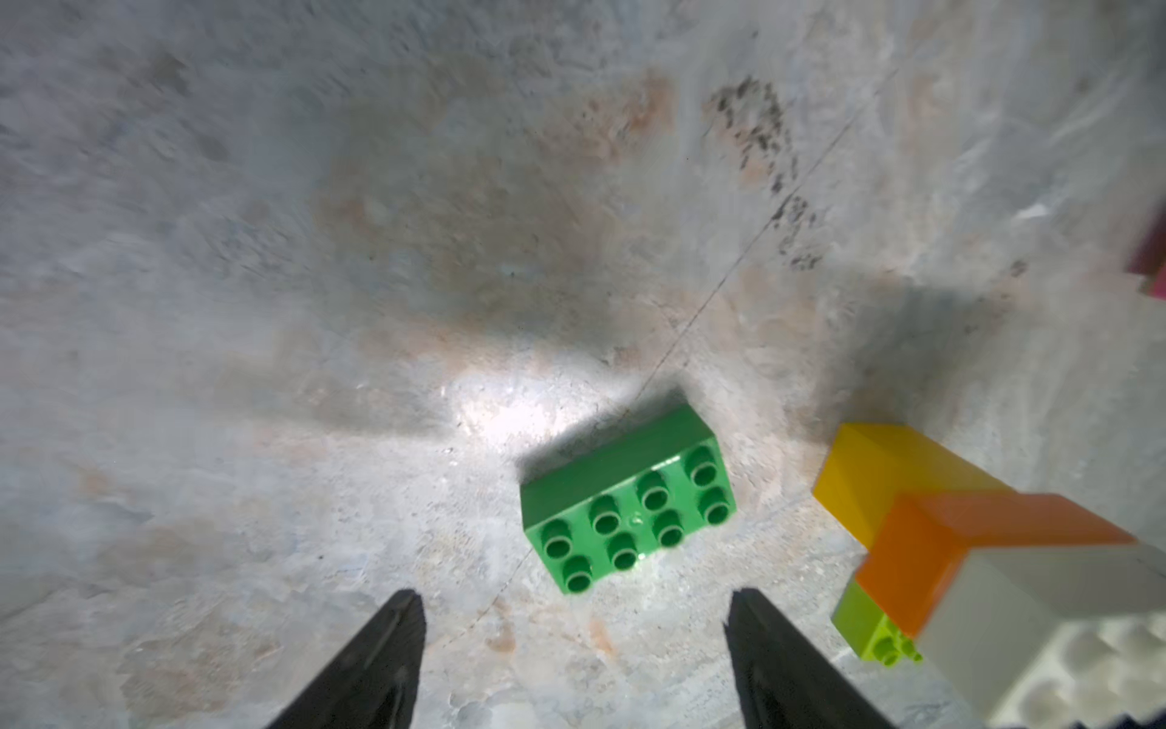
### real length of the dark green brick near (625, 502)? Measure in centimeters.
6.1 centimeters or so.

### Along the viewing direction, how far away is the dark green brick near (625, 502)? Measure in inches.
Its depth is about 4.9 inches.

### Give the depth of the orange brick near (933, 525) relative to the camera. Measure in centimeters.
The orange brick near (933, 525) sits about 10.4 centimeters away.

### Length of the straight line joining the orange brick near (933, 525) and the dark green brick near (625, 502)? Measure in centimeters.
Roughly 7.9 centimeters.

